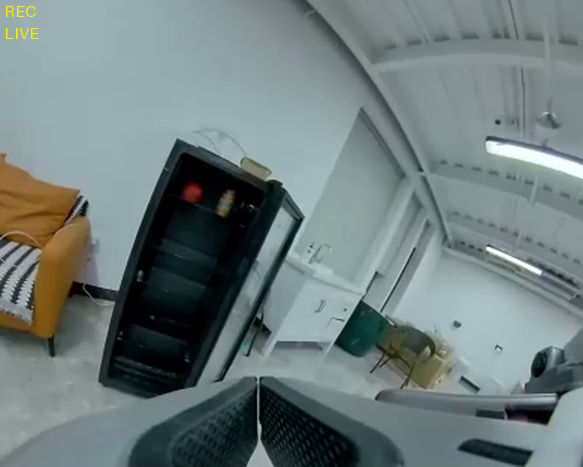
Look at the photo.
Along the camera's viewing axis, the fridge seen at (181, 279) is 0.96 m out.
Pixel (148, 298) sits 0.92 m from the camera.
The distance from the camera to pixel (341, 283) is 1.92 m.
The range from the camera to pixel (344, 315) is 2.18 m.
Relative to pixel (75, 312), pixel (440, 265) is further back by 4.20 m.
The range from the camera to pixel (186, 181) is 0.78 m.
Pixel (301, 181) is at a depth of 1.93 m.
